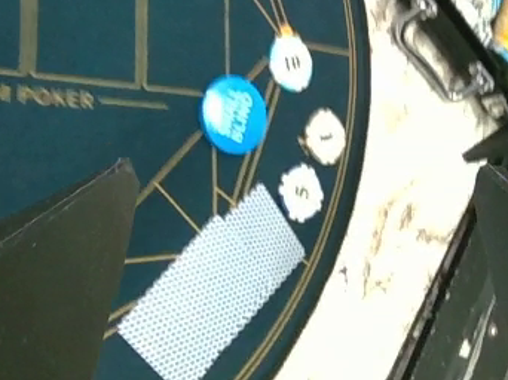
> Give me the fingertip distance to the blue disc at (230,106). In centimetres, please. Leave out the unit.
23.6
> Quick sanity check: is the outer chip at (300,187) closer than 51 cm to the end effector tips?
Yes
